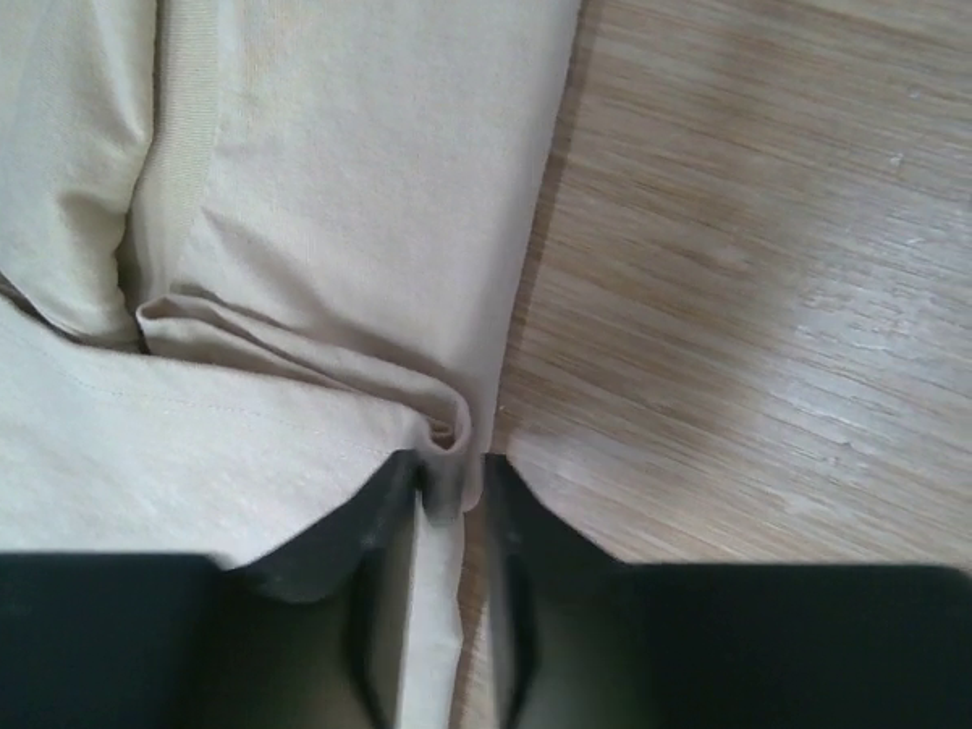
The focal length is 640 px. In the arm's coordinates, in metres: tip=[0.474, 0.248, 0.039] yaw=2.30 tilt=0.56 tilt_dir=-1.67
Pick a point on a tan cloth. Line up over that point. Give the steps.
Tan cloth: pixel (322, 165)
Going straight down, the gripper lands at: (455, 450)
Error right in the image ≈ -0.038 m
Error up in the image ≈ 0.064 m
Image right, in the arm's axes = (cos(yaw), sin(yaw)) = (cos(2.30), sin(2.30)) = (-0.666, 0.746)
Image up, in the arm's axes = (-sin(yaw), cos(yaw)) = (-0.746, -0.666)
Move = error right × image right + error up × image up = -0.038 × (-0.666, 0.746) + 0.064 × (-0.746, -0.666) = (-0.022, -0.071) m
New position = tip + move = (0.474, 0.248) + (-0.022, -0.071) = (0.452, 0.177) m
Distance to move = √((-0.022)² + (-0.071)²) = 0.074 m
Lined up to begin with (within 0.02 m)? 0.074 ≥ 0.02, so no
